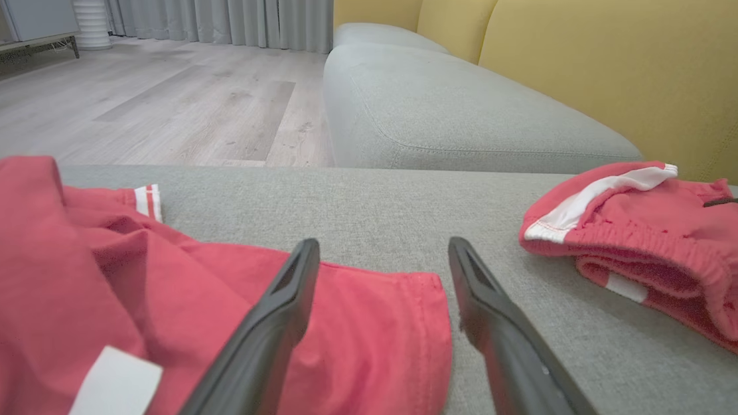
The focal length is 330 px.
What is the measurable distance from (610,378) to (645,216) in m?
0.099

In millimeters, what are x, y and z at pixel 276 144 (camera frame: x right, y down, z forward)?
(-354, -241, 1265)

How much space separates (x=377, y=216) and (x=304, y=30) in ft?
11.293

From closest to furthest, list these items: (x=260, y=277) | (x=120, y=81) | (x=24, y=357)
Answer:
(x=24, y=357) → (x=260, y=277) → (x=120, y=81)

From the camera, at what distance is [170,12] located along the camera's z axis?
9.665 feet

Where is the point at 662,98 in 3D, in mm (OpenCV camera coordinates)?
(591, -221, 618)

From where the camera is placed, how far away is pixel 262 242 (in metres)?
0.196

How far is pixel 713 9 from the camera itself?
1.763 ft

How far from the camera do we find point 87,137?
1.161 m

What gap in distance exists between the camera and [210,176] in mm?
266

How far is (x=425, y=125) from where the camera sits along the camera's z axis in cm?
53.2

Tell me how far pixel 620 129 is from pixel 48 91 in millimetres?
2291

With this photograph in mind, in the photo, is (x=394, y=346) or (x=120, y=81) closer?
(x=394, y=346)

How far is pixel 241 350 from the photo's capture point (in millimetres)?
66

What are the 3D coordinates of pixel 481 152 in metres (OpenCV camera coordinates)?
(0.180, -0.088, 0.514)

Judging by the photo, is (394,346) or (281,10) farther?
(281,10)

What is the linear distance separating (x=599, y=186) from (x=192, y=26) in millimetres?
3703

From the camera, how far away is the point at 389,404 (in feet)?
0.347

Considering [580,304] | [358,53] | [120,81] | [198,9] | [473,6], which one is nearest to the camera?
[580,304]

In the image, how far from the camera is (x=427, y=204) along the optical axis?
0.255 m

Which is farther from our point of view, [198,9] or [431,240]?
[198,9]

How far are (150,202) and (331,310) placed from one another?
0.148 meters

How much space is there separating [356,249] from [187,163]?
1.060 m
